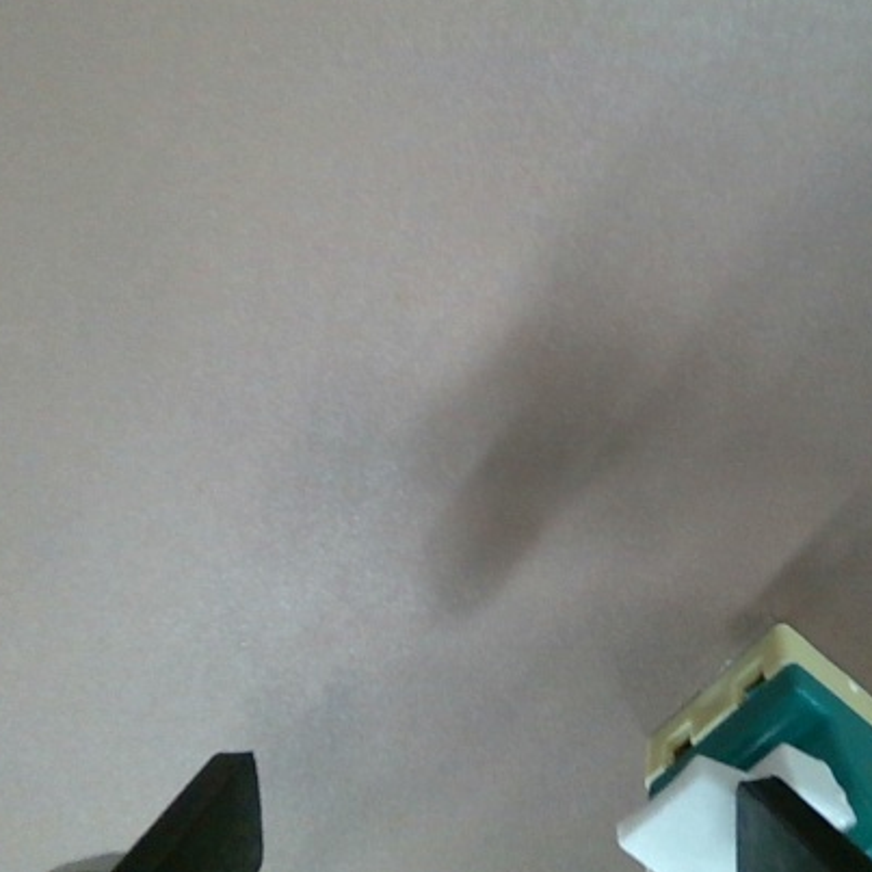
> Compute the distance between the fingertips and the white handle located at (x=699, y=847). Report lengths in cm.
4.0 centimetres.
